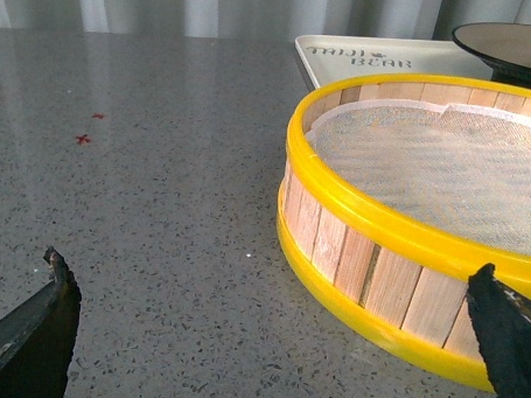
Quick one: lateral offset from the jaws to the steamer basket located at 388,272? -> 5.8 cm to the right or so.
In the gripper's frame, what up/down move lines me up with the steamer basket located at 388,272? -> You'd move 5.7 cm down.
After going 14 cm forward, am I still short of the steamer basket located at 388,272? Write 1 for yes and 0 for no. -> 0
